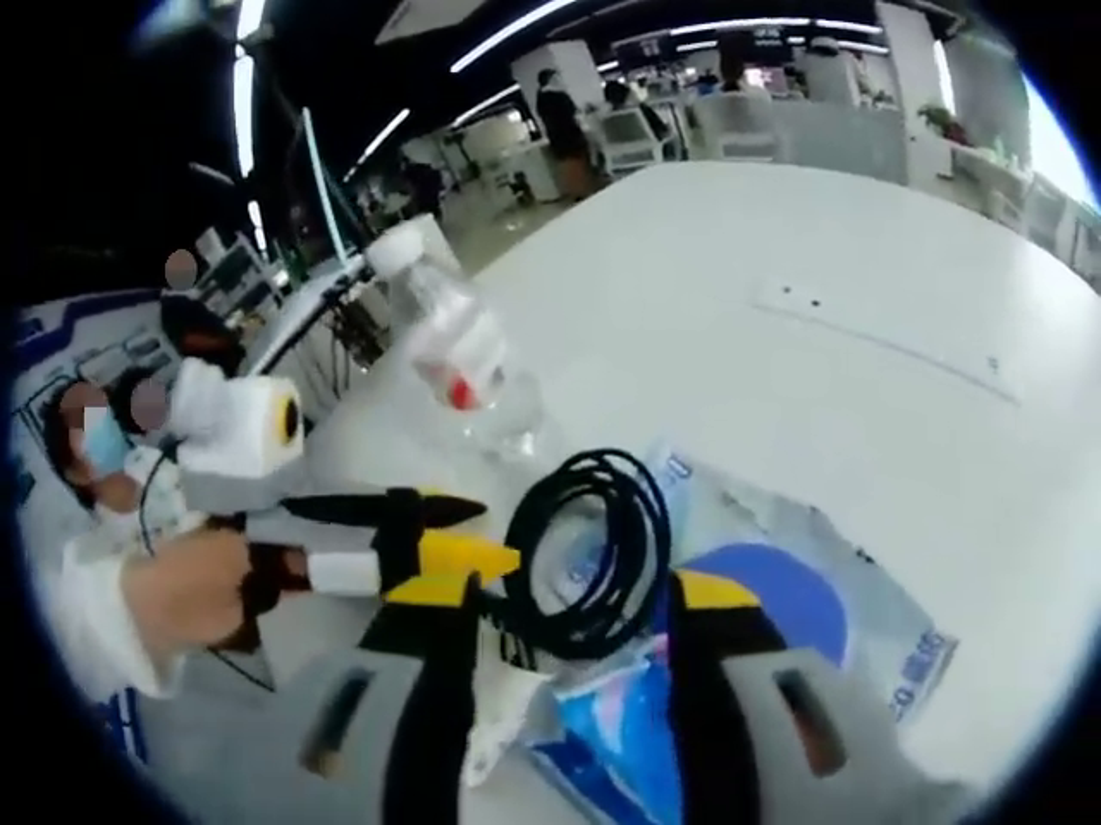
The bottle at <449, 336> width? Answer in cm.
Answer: I'd say 5.6 cm.
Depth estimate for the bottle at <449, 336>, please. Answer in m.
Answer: Maybe 0.185 m.
